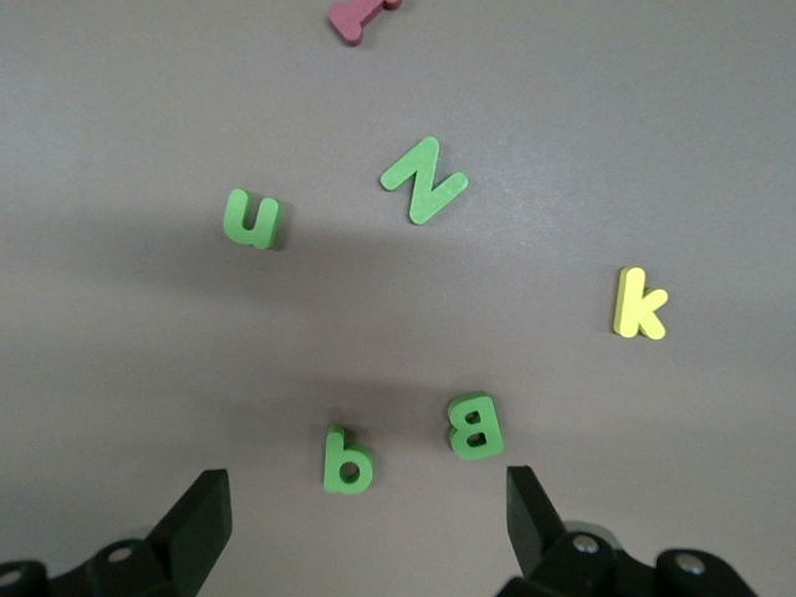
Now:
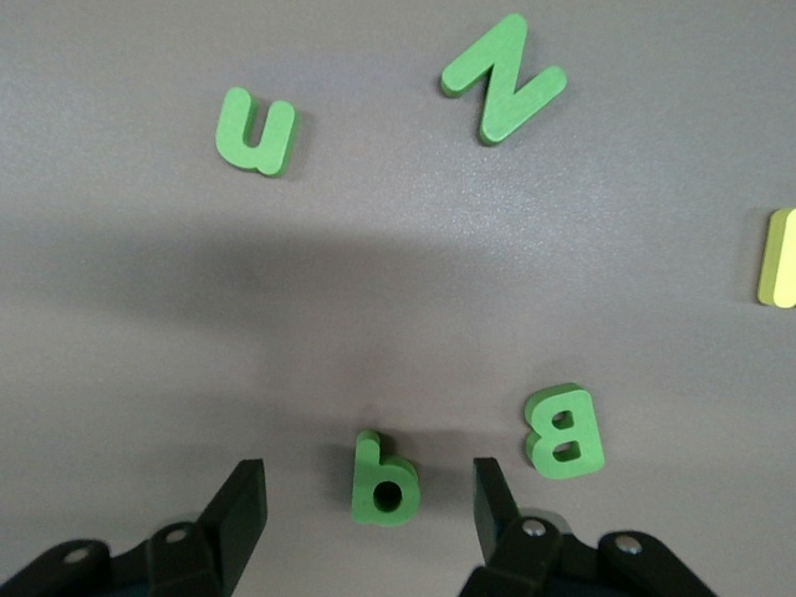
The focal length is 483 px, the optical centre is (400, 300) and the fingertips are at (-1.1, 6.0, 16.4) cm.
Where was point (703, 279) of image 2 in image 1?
[573, 316]
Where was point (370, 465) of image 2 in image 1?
[336, 450]
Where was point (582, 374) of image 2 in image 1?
[487, 385]
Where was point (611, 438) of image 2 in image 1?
[508, 430]
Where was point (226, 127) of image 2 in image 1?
[231, 216]
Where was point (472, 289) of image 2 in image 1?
[408, 324]
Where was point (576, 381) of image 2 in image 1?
[483, 389]
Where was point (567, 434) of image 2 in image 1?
[476, 428]
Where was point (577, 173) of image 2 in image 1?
[480, 243]
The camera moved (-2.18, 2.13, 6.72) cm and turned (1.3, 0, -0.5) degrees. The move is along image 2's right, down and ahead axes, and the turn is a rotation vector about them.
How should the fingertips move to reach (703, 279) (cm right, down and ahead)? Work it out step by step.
Same point in image 1: (573, 316)
Lens distortion: small
With the camera's turn undone = (573, 316) rotated by (-1.3, 0, 0.5) degrees = (573, 328)
Parallax in x = 573 - 703 = -130 px
Pixels from centre = 573 - 400 = 173 px
Depth = (focal length * move right - pixels from centre * move ahead) / parallax = (483 * (-2.18) - 173 * 6.72) / (-130) = (-1052.94 - 1162.56) / (-130) = -2215.5 / (-130) = 17.0 cm
Right of the camera = (x - centre x) * depth / focal length = (703 - 400) * 17.0 / 483 = 10.7 cm
Down from the camera = (y - centre y) * depth / focal length = (279 - 300) * 17.0 / 483 = -0.7 cm
Offset = (right, down, depth) - fingertips = (10.7, -0.7, 17.0) - (-1.1, 6.0, 16.4) = (11.8, -6.7, 0.6) cm
Would closing now pinch that exact spot? no
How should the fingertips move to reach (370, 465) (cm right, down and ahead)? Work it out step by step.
Same point in image 1: (336, 450)
Lens distortion: small
With the camera's turn undone = (336, 450) rotated by (-1.3, 0, 0.5) degrees = (334, 462)
Parallax in x = 334 - 370 = -36 px
Pixels from centre = 334 - 400 = -66 px
Depth = (focal length * move right - pixels from centre * move ahead) / parallax = (483 * (-2.18) - (-66) * 6.72) / (-36) = (-1052.94 - (-443.52)) / (-36) = -609.42 / (-36) = 16.9 cm
Right of the camera = (x - centre x) * depth / focal length = (370 - 400) * 16.9 / 483 = -1.0 cm
Down from the camera = (y - centre y) * depth / focal length = (465 - 300) * 16.9 / 483 = 5.8 cm
Offset = (right, down, depth) - fingertips = (-1.0, 5.8, 16.9) - (-1.1, 6.0, 16.4) = (0.1, -0.2, 0.5) cm
Would closing now pinch that exact spot? yes
